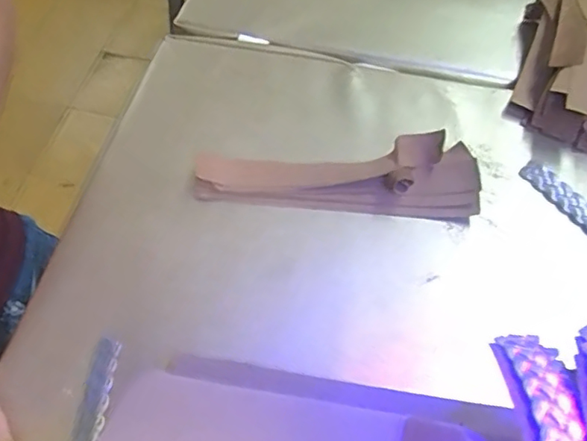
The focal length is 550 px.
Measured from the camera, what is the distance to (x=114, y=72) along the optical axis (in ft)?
4.29

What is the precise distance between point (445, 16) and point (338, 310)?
24.3 centimetres

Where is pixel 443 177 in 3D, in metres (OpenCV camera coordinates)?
(0.087, -0.025, 0.327)

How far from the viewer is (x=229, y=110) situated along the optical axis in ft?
1.19

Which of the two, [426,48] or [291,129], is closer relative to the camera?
[291,129]

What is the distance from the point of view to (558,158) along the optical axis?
0.34 metres

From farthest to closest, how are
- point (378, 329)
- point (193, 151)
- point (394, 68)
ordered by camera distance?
point (394, 68) → point (193, 151) → point (378, 329)

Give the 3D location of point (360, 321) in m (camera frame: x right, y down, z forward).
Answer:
(0.035, 0.053, 0.288)

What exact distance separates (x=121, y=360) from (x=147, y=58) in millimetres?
1147

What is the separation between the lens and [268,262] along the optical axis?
30.4 centimetres

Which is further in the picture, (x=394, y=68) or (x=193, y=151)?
(x=394, y=68)

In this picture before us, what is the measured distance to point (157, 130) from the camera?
349 millimetres

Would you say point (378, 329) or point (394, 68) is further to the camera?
point (394, 68)

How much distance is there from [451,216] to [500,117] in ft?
0.28

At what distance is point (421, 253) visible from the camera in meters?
0.31

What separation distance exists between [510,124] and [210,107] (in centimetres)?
19.1

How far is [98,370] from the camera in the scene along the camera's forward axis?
271mm

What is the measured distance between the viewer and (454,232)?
0.32 metres

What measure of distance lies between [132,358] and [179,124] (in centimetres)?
15.1

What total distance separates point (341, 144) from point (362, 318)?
116 millimetres

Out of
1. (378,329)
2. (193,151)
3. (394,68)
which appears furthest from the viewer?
(394,68)

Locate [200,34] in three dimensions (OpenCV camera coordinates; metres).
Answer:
(-0.068, -0.135, 0.402)

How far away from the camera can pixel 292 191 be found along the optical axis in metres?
0.33
